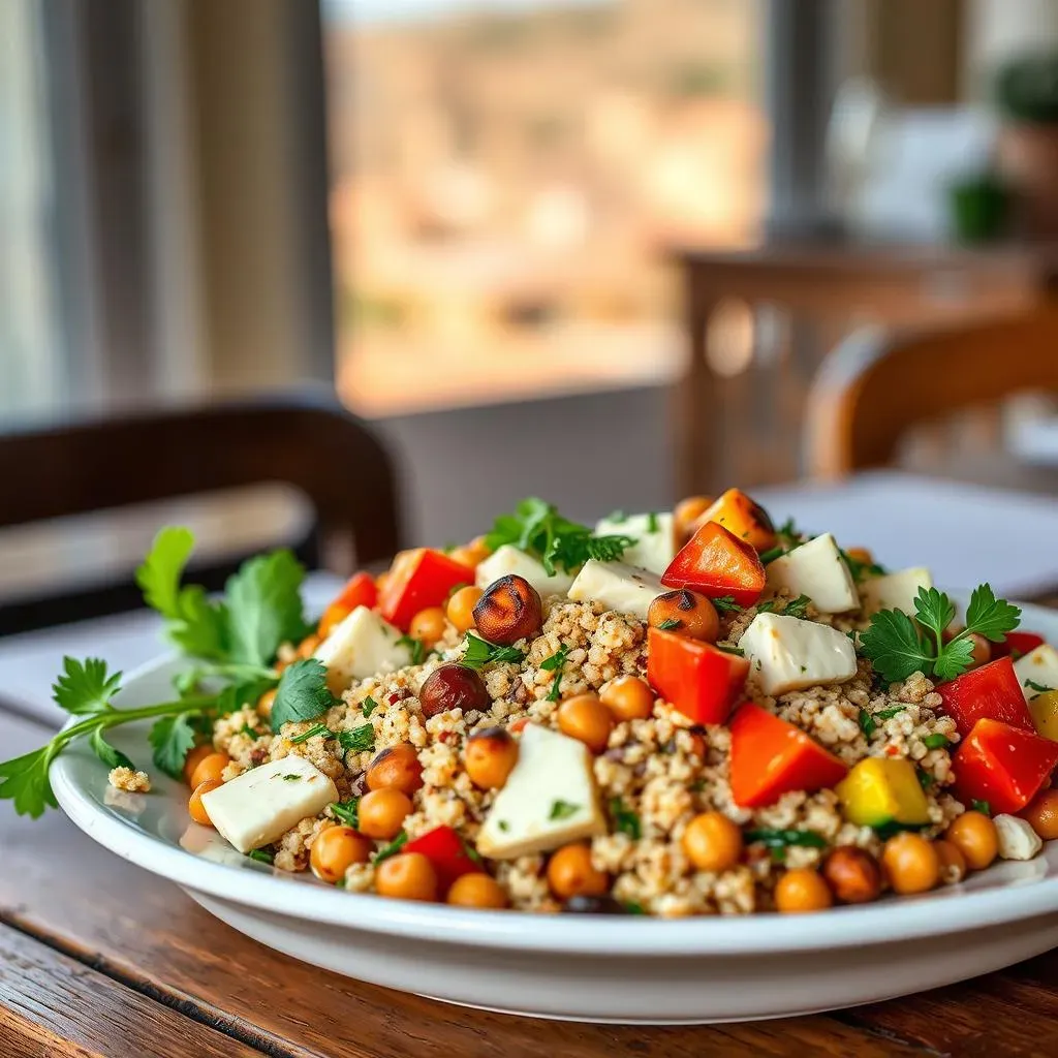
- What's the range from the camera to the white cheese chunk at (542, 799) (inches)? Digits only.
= 15.5
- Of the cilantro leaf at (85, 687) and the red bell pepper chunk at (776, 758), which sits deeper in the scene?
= cilantro leaf
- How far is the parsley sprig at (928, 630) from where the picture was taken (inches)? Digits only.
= 17.8
